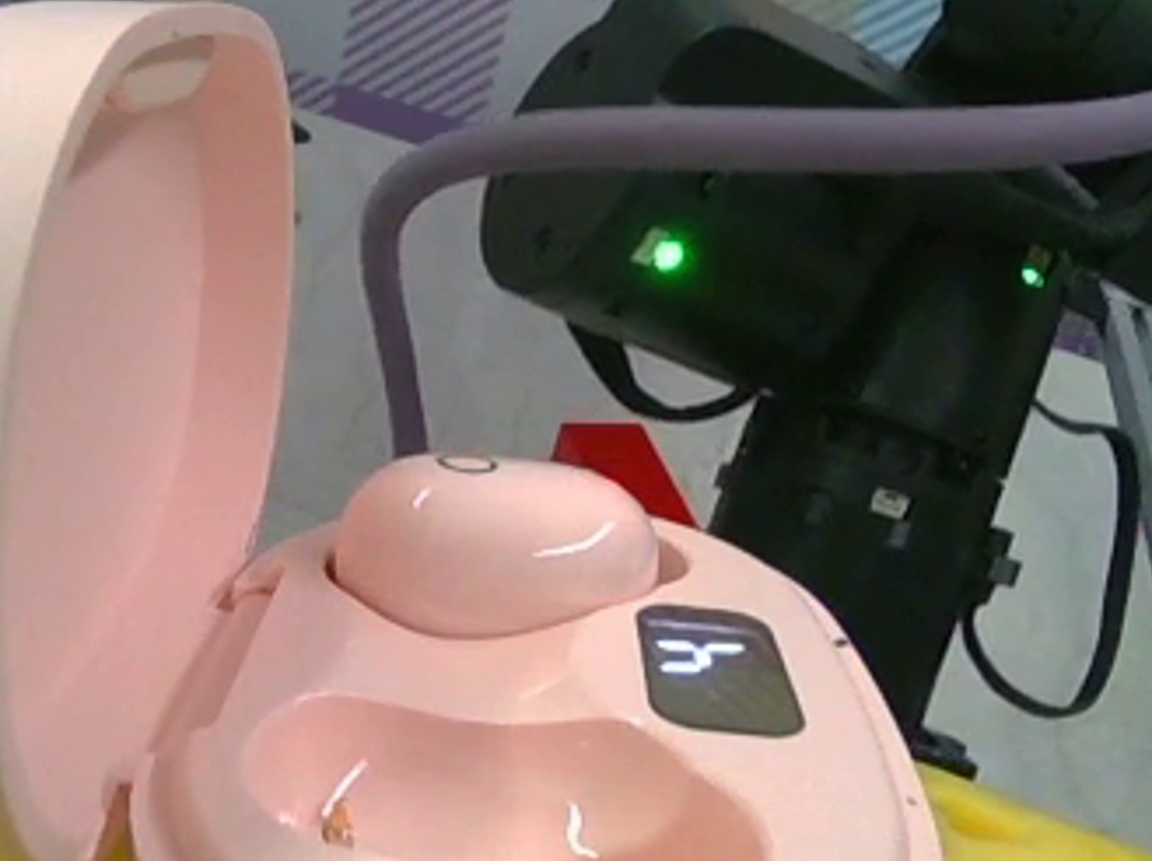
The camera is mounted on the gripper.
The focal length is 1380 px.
If I crop a thin strip at a time from the left side, which of the earbud at (463, 547) or the lid stays in the picture longer?
=> The earbud.
Cutting a strip off one side of this photo to lose the earbud at (463, 547) but keep the lid, which side should I cut, right or left?
=> Right.
